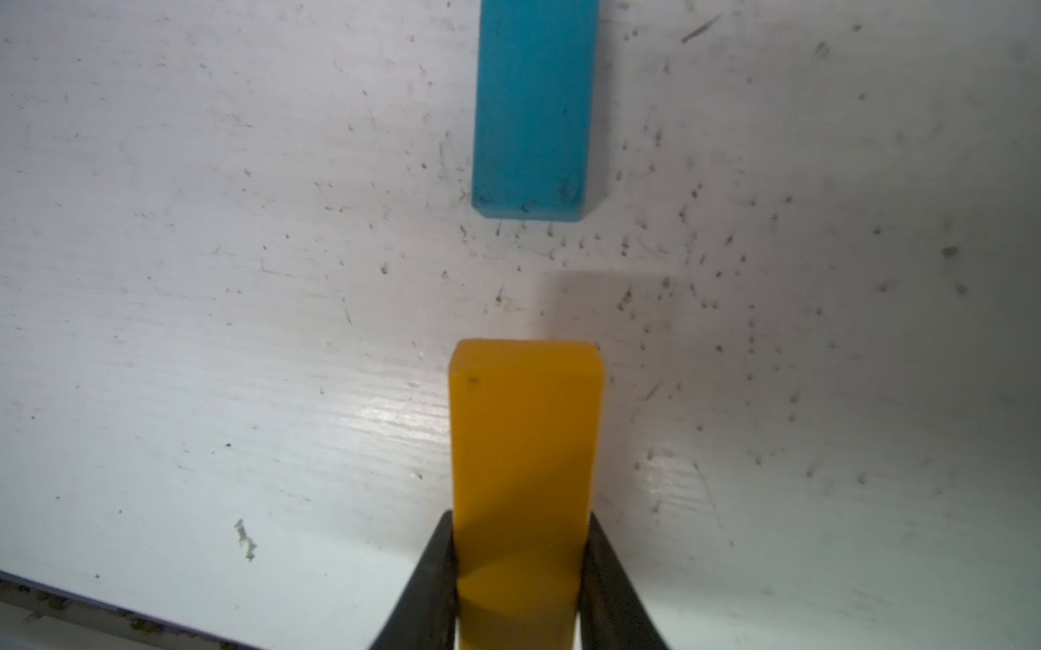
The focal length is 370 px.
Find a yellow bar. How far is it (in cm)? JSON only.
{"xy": [526, 389], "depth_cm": 6.8}
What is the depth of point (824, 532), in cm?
10.6
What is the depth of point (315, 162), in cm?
11.3
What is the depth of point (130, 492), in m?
0.13
